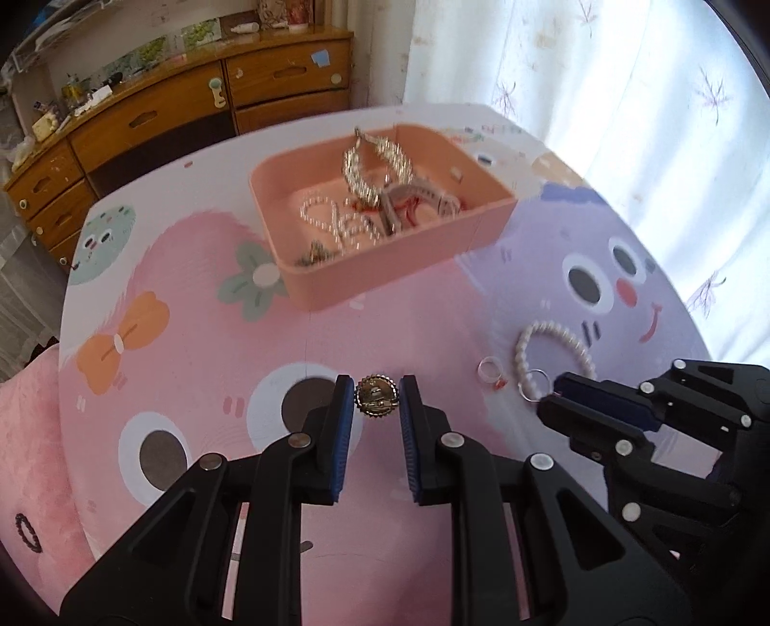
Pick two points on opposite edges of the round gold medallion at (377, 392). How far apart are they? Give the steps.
Actual span ≈ 1.9 cm
Opposite edges: (377, 374), (377, 417)
Apparent span = 417 - 374 = 43 px
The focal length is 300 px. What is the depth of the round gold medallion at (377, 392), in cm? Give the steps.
Depth = focal length · actual span / apparent span = 300 · 1.9 / 43 = 13.3 cm
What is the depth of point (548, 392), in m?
0.17
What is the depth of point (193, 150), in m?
0.64
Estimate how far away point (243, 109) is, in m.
0.62
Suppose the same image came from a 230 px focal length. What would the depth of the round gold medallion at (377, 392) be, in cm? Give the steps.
Depth = focal length · actual span / apparent span = 230 · 1.9 / 43 = 10.2 cm
